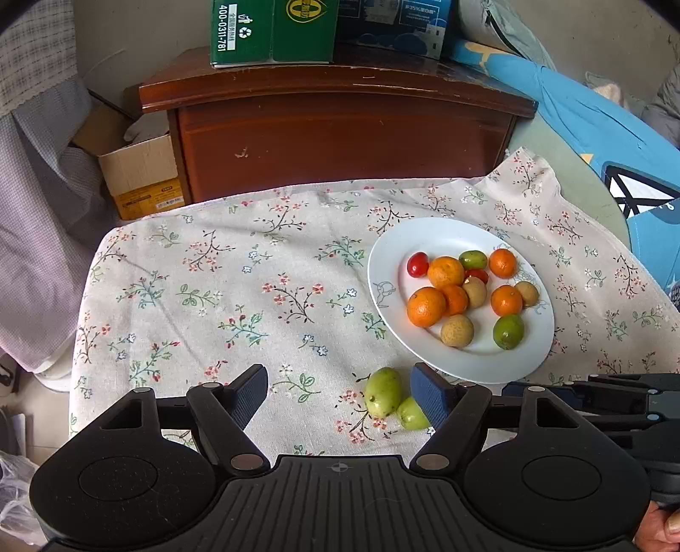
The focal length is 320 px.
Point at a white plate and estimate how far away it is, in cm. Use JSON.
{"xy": [483, 361], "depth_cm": 24.4}
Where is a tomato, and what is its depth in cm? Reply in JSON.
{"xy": [416, 267], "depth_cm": 29.1}
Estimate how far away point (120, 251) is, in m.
0.282
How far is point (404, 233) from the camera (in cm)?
33.0
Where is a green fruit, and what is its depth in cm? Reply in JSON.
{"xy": [381, 393], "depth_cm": 20.9}
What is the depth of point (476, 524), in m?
0.040
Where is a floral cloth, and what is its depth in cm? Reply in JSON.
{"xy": [194, 294], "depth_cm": 27.0}
